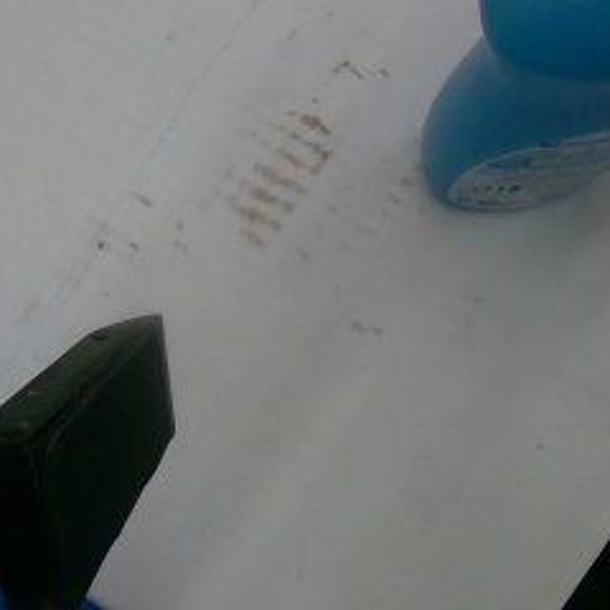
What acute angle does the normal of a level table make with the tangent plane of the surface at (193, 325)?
90°
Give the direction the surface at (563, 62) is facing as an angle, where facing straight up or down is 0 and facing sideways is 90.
61°
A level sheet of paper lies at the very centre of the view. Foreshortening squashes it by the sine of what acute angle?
85°
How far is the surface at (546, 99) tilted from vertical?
4°
